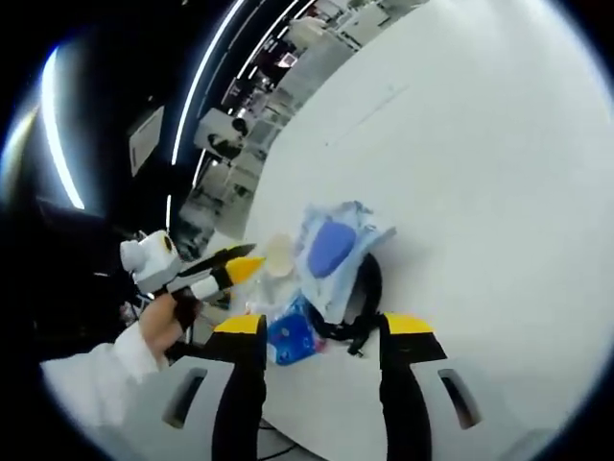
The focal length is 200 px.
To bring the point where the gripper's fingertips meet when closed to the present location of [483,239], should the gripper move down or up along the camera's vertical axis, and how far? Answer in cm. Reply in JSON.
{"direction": "up", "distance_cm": 4.2}

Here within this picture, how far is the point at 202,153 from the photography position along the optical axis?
14.217 ft

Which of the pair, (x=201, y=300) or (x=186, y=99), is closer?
(x=201, y=300)

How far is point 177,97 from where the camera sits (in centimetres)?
284.7

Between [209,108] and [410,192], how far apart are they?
223.90 inches

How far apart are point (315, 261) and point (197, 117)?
5354 millimetres

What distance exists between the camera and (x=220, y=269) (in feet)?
0.675

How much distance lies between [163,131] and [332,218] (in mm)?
4835

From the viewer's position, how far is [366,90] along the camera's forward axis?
0.413 metres

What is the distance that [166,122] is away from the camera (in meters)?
3.018

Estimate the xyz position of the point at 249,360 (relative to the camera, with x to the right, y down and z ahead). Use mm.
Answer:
(-27, 53, 63)

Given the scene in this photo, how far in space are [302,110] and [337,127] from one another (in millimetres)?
518

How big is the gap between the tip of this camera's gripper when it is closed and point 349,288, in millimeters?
56

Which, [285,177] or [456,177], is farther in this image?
[285,177]

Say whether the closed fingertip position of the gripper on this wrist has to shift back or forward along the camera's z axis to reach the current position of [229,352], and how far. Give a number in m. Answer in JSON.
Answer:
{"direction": "back", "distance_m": 0.062}

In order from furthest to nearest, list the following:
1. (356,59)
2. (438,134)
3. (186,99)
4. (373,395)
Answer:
1. (186,99)
2. (356,59)
3. (438,134)
4. (373,395)

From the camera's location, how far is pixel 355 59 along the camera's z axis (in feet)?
1.991

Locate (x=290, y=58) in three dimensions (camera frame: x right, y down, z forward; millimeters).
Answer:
(-447, -2626, 2389)

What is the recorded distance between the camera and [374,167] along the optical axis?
0.288 m

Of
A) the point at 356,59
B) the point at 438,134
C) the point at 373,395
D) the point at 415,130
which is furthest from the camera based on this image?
the point at 356,59

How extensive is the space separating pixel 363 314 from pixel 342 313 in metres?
0.039

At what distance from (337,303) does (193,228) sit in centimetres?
583.2

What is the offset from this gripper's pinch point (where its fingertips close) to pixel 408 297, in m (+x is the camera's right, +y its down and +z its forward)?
(0.075, 0.015, 0.046)

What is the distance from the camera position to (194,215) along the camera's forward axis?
481.6 cm

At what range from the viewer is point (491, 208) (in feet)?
0.431

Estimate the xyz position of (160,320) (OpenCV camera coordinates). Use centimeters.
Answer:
(-20.5, 12.5, 18.2)

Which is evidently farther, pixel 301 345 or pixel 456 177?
pixel 301 345
